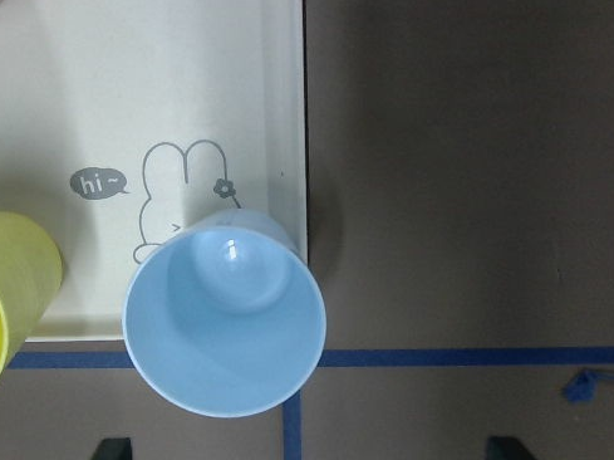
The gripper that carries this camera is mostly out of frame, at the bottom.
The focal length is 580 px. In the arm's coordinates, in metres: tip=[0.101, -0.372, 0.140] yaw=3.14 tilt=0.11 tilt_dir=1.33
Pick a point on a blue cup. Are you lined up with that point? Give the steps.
Blue cup: pixel (225, 316)
Going straight down, the gripper lands at: (307, 353)
Error right in the image ~ -0.039 m
Error up in the image ~ -0.009 m (as if seen from straight overhead; perspective puts the point's pixel above the landing spot)
Image right, in the arm's axes = (cos(yaw), sin(yaw)) = (cos(3.14), sin(3.14)) = (-1.000, 0.002)
Image up, in the arm's axes = (-sin(yaw), cos(yaw)) = (-0.002, -1.000)
Move = error right * image right + error up * image up = -0.039 * (-1.000, 0.002) + (-0.009) * (-0.002, -1.000) = (0.039, 0.009) m
Target = tip + move = (0.101, -0.372) + (0.039, 0.009) = (0.140, -0.363) m
Length of the move = sqrt(0.039**2 + 0.009**2) = 0.040 m
Lined up (within 0.02 m)? 0.040 >= 0.02, so no
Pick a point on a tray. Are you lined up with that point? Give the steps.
Tray: pixel (178, 63)
Going straight down, the gripper lands at: (307, 353)
Error right in the image ~ -0.057 m
Error up in the image ~ 0.114 m
Image right, in the arm's axes = (cos(yaw), sin(yaw)) = (cos(3.14), sin(3.14)) = (-1.000, 0.002)
Image up, in the arm's axes = (-sin(yaw), cos(yaw)) = (-0.002, -1.000)
Move = error right * image right + error up * image up = -0.057 * (-1.000, 0.002) + 0.114 * (-0.002, -1.000) = (0.057, -0.114) m
Target = tip + move = (0.101, -0.372) + (0.057, -0.114) = (0.158, -0.486) m
Length of the move = sqrt(0.057**2 + (-0.114)**2) = 0.127 m
Lined up (within 0.02 m)? 0.127 >= 0.02, so no
